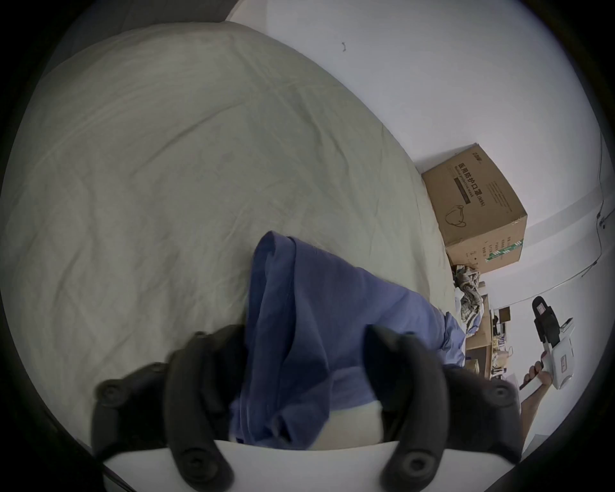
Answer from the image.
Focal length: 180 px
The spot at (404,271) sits 29 cm from the camera.
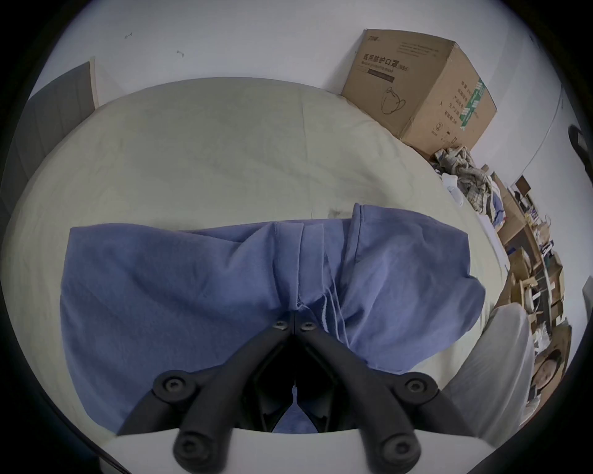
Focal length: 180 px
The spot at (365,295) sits 13 cm from the camera.
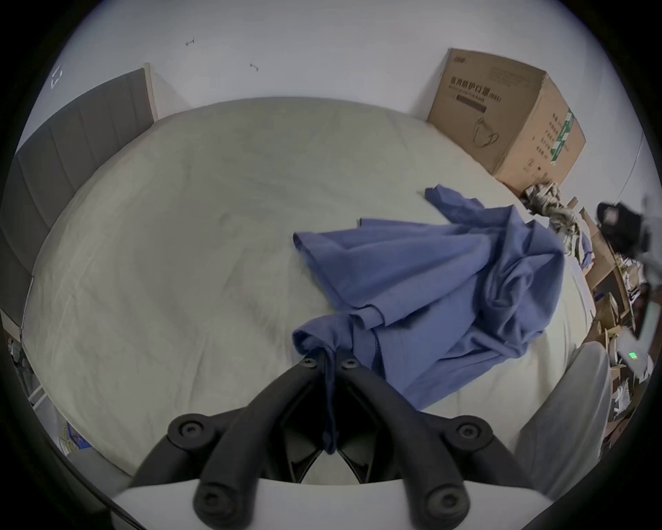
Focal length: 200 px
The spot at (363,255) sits 17 cm from the camera.
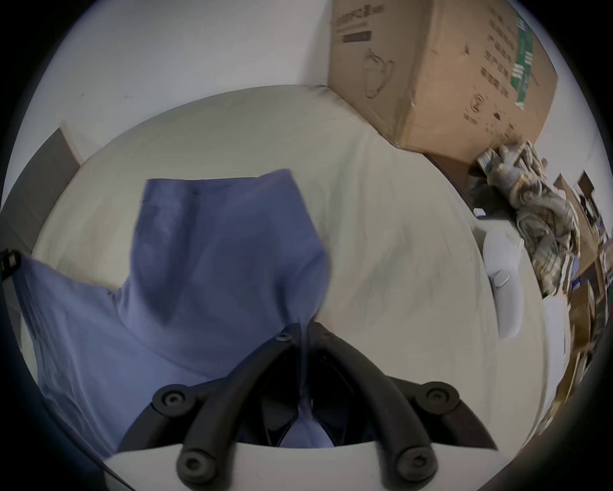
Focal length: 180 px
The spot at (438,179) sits 24 cm from the camera.
